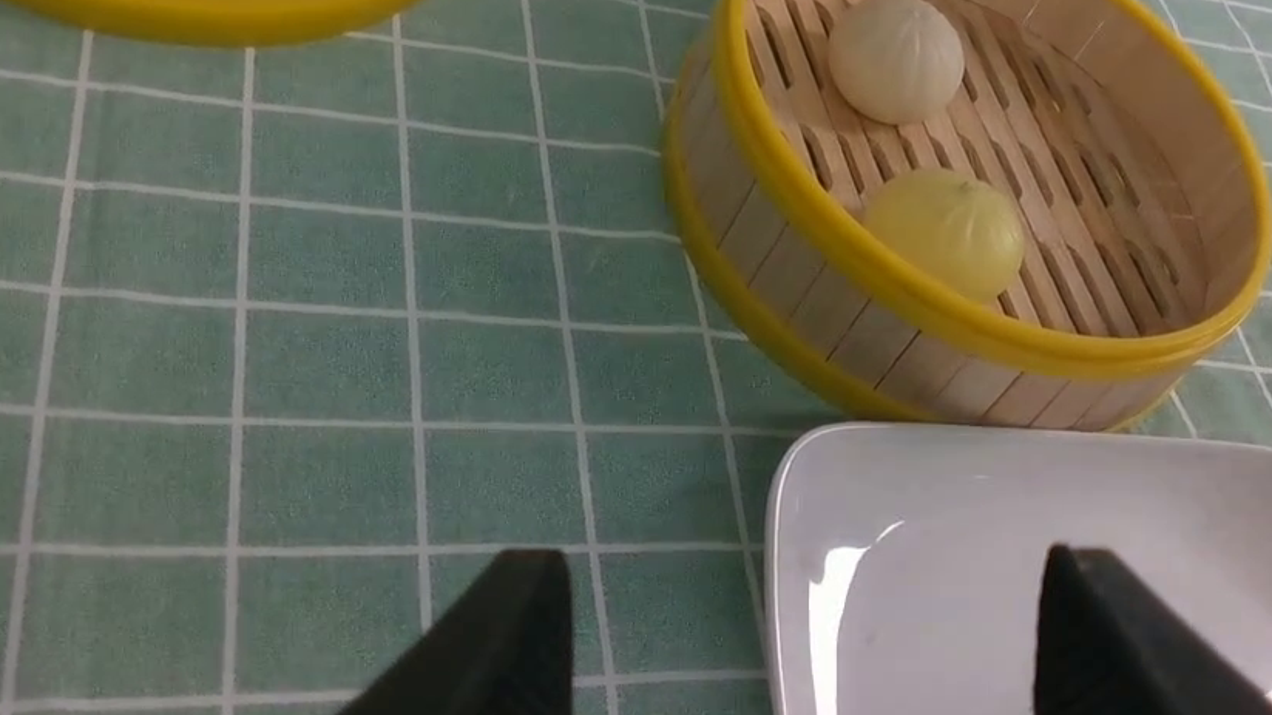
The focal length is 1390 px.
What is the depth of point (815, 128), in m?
0.516
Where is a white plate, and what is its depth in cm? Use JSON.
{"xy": [922, 513], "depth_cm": 44.7}
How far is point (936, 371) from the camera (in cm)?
44.6
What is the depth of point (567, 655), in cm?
11.3
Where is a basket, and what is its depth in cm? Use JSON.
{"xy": [1093, 122], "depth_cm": 58.4}
